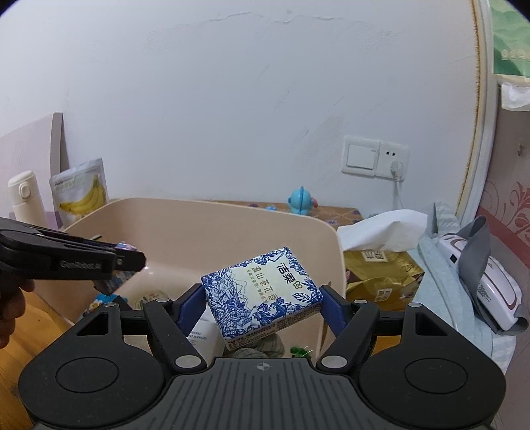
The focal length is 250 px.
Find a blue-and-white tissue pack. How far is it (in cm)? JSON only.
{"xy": [260, 296], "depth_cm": 12.8}
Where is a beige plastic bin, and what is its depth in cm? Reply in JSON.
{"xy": [186, 239], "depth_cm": 32.0}
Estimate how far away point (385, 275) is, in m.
0.27
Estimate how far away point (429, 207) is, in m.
0.58
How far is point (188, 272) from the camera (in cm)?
34.2
